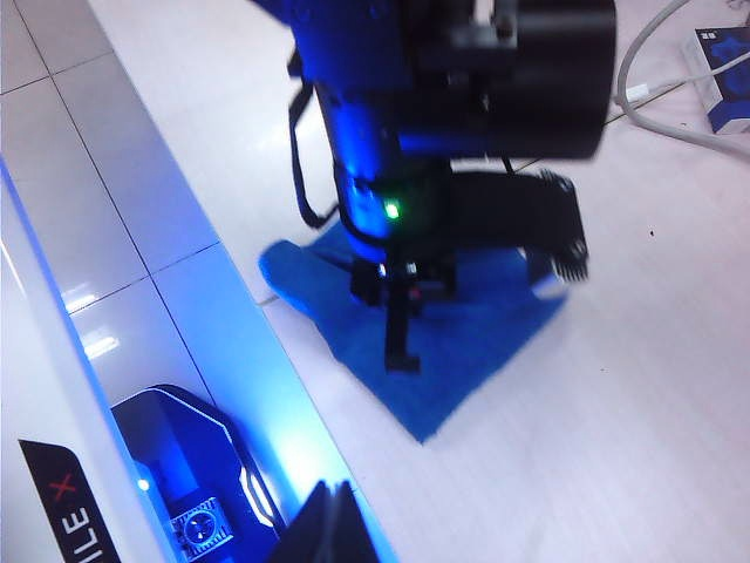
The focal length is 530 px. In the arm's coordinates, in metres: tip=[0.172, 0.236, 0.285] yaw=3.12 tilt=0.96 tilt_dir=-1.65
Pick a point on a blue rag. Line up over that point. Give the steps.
Blue rag: at (464, 337)
Spot straight below the gripper: (336, 503)
Error right in the picture ≈ 0.083 m
Error up in the picture ≈ 0.108 m
Picture right, in the arm's axes = (cos(yaw), sin(yaw)) = (cos(3.12), sin(3.12)) = (-1.000, 0.022)
Picture up, in the arm's axes = (-sin(yaw), cos(yaw)) = (-0.022, -1.000)
Move = error right * picture right + error up * picture up = 0.083 * (-1.000, 0.022) + 0.108 * (-0.022, -1.000) = (-0.085, -0.106) m
New position = tip + move = (0.172, 0.236) + (-0.085, -0.106) = (0.087, 0.130) m
Distance to move = sqrt((-0.085)^2 + (-0.106)^2) = 0.136 m
Lined up to begin with (within 0.02 m)? 0.136 >= 0.02, so no
